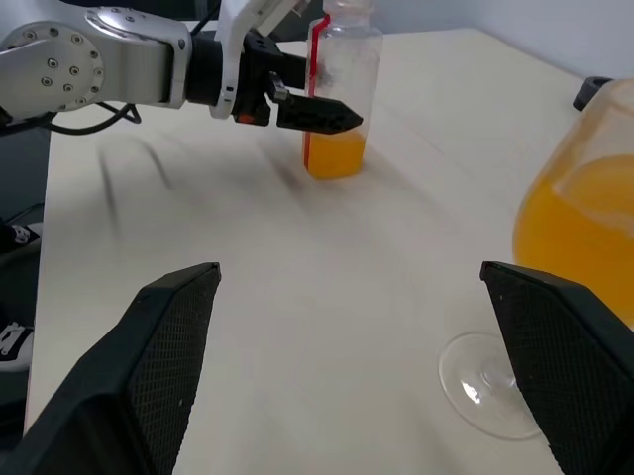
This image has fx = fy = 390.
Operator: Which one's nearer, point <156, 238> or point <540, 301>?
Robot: Point <540, 301>.
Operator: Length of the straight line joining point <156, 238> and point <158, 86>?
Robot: 119 mm.
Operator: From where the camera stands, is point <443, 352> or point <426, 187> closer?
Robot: Point <443, 352>.
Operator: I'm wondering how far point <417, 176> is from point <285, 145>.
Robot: 147 mm.
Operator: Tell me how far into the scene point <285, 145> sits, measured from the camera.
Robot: 435 mm.
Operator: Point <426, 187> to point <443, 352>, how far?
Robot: 193 mm.
